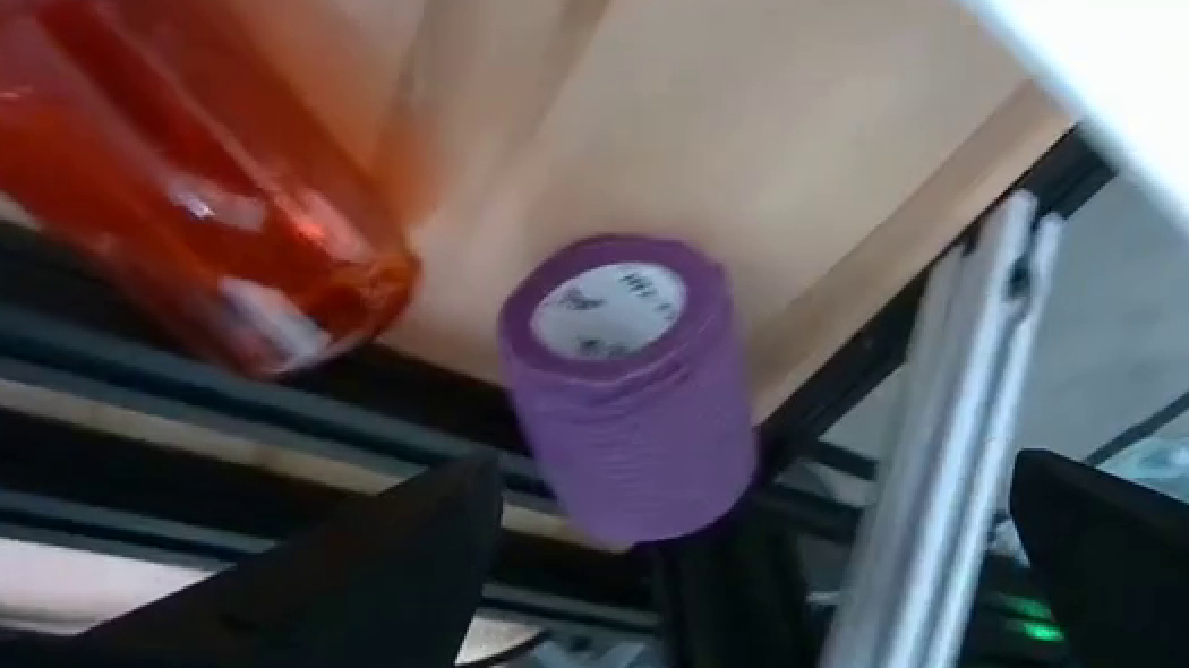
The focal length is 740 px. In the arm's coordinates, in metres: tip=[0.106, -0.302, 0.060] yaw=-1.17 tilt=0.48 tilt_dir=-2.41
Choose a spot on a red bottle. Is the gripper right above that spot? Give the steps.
Red bottle: at (180, 184)
Where the gripper would land: (717, 312)
Error right in the picture: about -0.083 m
Error up in the picture: about 0.030 m
Picture right, in the arm's axes = (cos(yaw), sin(yaw)) = (cos(-1.17), sin(-1.17)) = (0.390, -0.921)
Picture up, in the arm's axes = (-sin(yaw), cos(yaw)) = (0.921, 0.390)
Move = error right * picture right + error up * picture up = -0.083 * (0.390, -0.921) + 0.030 * (0.921, 0.390) = (-0.005, 0.088) m
New position = tip + move = (0.106, -0.302) + (-0.005, 0.088) = (0.101, -0.214) m
Distance to move = sqrt((-0.005)^2 + 0.088^2) = 0.088 m
Lined up (within 0.02 m)? 0.088 >= 0.02, so no
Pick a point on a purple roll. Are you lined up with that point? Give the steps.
Purple roll: at (628, 388)
Where the gripper would land: (717, 312)
Error right in the picture: about -0.019 m
Error up in the picture: about -0.003 m
Picture right, in the arm's axes = (cos(yaw), sin(yaw)) = (cos(-1.17), sin(-1.17)) = (0.390, -0.921)
Picture up, in the arm's axes = (-sin(yaw), cos(yaw)) = (0.921, 0.390)
Move = error right * picture right + error up * picture up = -0.019 * (0.390, -0.921) + (-0.003) * (0.921, 0.390) = (-0.010, 0.016) m
New position = tip + move = (0.106, -0.302) + (-0.010, 0.016) = (0.096, -0.286) m
Distance to move = sqrt((-0.010)^2 + 0.016^2) = 0.019 m
Lined up (within 0.02 m)? 0.019 < 0.02, so yes
